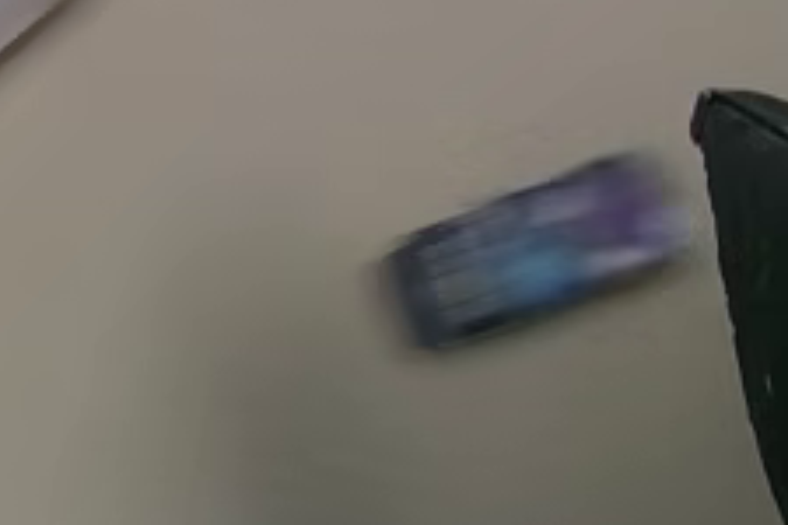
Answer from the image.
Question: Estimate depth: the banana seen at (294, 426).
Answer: No banana in this image.

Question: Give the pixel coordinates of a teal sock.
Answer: Not in the image.

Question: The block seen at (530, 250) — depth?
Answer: About 19 cm.

